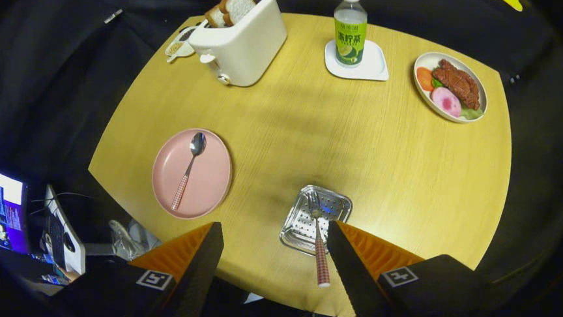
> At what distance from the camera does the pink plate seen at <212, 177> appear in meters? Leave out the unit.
0.410
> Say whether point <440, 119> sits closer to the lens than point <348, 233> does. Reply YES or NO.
NO
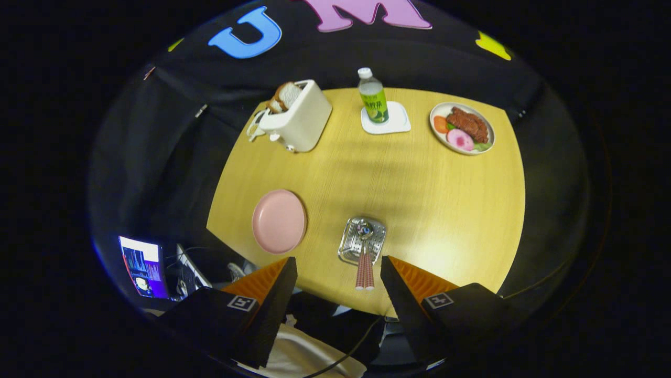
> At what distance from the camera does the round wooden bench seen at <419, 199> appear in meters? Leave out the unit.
0.371
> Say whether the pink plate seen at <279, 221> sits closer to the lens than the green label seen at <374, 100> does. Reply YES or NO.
NO
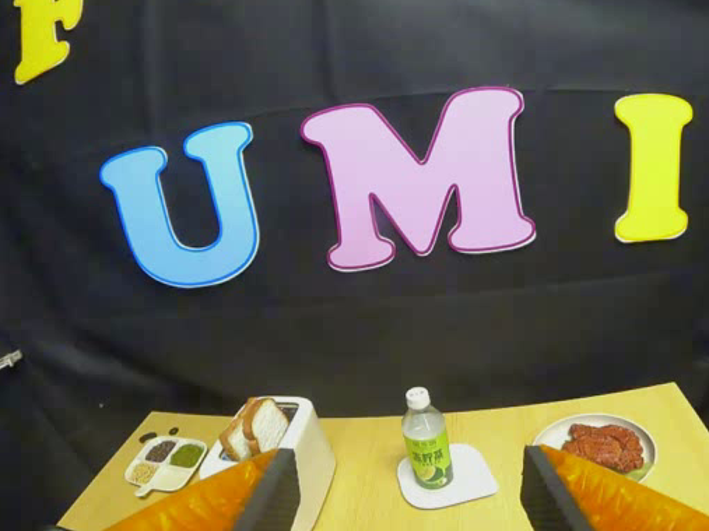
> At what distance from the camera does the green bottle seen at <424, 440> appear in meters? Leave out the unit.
0.563
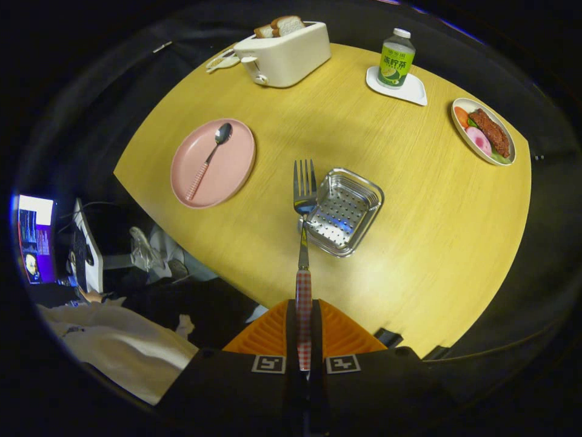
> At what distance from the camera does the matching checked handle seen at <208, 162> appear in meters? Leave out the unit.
0.373
